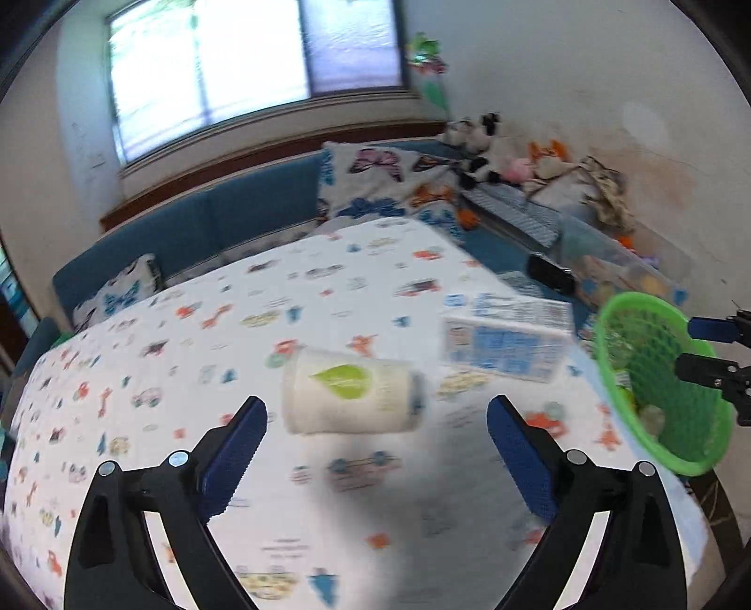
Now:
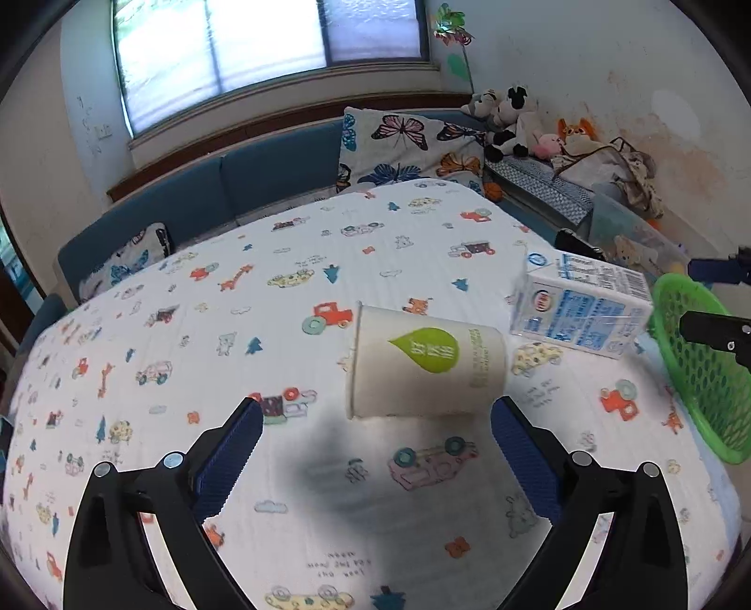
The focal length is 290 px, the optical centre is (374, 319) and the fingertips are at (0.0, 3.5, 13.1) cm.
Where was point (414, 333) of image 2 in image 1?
[332, 370]
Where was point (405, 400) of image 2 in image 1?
[330, 422]
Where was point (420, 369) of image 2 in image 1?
[337, 398]
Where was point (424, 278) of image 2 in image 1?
[370, 317]
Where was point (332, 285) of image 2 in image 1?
[293, 325]
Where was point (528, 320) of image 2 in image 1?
[452, 353]
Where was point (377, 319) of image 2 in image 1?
[306, 358]
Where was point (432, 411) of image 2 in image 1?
[353, 429]
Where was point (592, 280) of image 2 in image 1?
[508, 315]
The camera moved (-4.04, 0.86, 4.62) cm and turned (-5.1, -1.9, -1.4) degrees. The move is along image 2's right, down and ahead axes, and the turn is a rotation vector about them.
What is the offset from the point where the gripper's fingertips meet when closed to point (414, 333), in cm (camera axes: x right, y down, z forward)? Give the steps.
Match in image 1: (332, 370)
Lens distortion: small
Corrected for the turn = (332, 370) rotated by (5.1, 1.9, 1.4) degrees = (341, 343)
Parallax in x = 341 - 414 = -73 px
Pixels from centre = 341 - 374 = -33 px
Depth = (focal length * move right - pixels from centre * move ahead) / parallax = (290 * (-4.04) - (-33) * 4.62) / (-73) = (-1171.6 - (-152.46)) / (-73) = -1019.14 / (-73) = 14.0 cm
Right of the camera = (x - centre x) * depth / focal length = (414 - 374) * 14.0 / 290 = 1.9 cm
Down from the camera = (y - centre y) * depth / focal length = (333 - 319) * 14.0 / 290 = 0.7 cm
Offset = (right, down, depth) - fingertips = (1.9, 0.7, 14.0) - (0.0, 3.5, 13.1) = (1.9, -2.8, 0.9) cm
Would closing now pinch that exact spot? no
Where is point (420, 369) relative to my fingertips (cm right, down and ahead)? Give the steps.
Match in image 1: (337, 398)
Lens distortion: small
Corrected for the turn = (337, 398) rotated by (5.1, 1.9, 1.4) degrees = (346, 370)
Parallax in x = 346 - 420 = -74 px
Pixels from centre = 346 - 374 = -28 px
Depth = (focal length * move right - pixels from centre * move ahead) / parallax = (290 * (-4.04) - (-28) * 4.62) / (-74) = (-1171.6 - (-129.36)) / (-74) = -1042.24 / (-74) = 14.1 cm
Right of the camera = (x - centre x) * depth / focal length = (420 - 374) * 14.1 / 290 = 2.2 cm
Down from the camera = (y - centre y) * depth / focal length = (369 - 319) * 14.1 / 290 = 2.4 cm
Offset = (right, down, depth) - fingertips = (2.2, 2.4, 14.1) - (0.0, 3.5, 13.1) = (2.2, -1.1, 1.0) cm
Would closing now pinch that exact spot? maybe
